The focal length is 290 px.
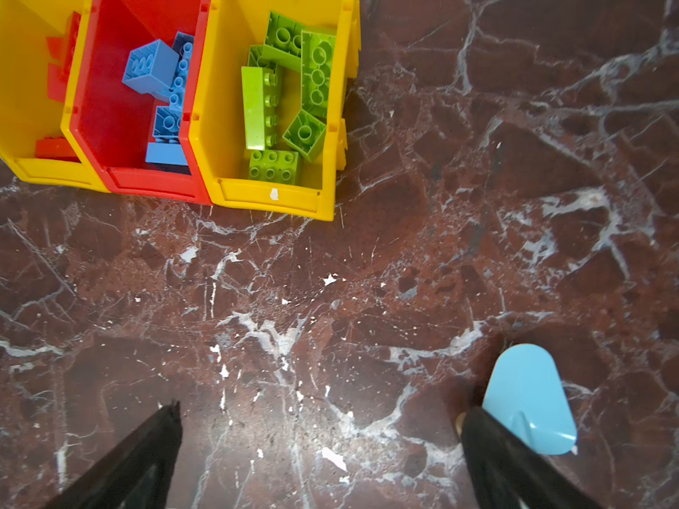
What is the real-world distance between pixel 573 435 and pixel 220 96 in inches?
15.42

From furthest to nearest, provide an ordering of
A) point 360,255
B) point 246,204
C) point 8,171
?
point 8,171, point 360,255, point 246,204

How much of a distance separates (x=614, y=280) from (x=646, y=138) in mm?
116

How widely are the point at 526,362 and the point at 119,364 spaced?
40.0 centimetres

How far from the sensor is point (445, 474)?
0.261 m

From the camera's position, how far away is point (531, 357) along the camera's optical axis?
9.48 inches

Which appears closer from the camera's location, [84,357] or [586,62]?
[586,62]

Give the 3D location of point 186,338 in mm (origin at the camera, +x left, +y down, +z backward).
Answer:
(165, 84, -296)

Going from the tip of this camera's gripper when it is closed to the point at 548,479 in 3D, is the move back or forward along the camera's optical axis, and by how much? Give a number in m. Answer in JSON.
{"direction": "back", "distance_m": 0.027}

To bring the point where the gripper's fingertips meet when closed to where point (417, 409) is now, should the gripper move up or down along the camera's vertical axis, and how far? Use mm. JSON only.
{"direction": "down", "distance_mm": 81}

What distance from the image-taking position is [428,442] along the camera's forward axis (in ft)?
0.869

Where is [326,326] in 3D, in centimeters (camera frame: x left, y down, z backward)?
(1.4, 6.6, -28.2)

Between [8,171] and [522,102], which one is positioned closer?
[522,102]

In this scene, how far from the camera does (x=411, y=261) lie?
278 mm

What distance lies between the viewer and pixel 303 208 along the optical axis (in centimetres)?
25.6

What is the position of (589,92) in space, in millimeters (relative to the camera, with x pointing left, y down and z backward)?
(-218, -134, -273)

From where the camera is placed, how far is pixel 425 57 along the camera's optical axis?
29.0cm

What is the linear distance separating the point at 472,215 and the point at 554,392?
0.489 feet

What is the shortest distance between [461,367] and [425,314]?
5.3 centimetres

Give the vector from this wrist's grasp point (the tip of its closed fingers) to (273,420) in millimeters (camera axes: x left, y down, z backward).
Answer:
(58, 103, -186)

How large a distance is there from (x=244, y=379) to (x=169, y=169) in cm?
21.8

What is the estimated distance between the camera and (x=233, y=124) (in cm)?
26.5

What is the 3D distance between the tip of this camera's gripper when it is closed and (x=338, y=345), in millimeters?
188

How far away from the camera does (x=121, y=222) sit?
0.314 metres

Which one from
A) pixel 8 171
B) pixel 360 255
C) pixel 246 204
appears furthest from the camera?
pixel 8 171

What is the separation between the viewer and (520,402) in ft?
0.818

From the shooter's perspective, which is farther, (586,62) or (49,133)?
(49,133)
